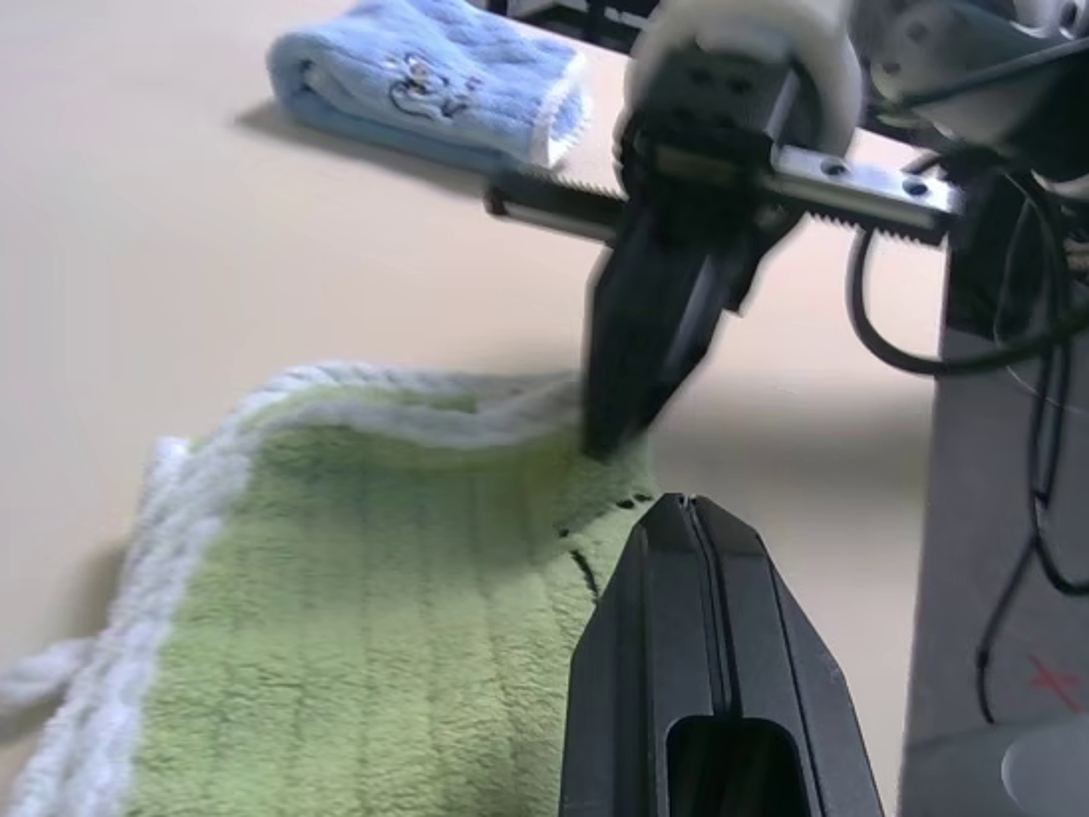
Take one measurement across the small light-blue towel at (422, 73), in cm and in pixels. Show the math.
Real size ≈ 14.6 cm
Endpoints: (286, 35), (587, 119)
Size in the image = √((587 - 286)² + (119 - 35)²) = 313 px
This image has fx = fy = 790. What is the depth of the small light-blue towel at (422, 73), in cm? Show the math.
Distance from the camera = focal length · real size / size in the image = 790 · 14.6 / 313 = 36.8 cm
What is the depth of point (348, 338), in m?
0.292
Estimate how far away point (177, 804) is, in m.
0.144
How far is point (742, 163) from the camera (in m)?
0.199
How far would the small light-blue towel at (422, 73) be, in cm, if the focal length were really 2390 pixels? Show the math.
Distance from the camera = focal length · real size / size in the image = 2390 · 14.6 / 313 = 111.5 cm
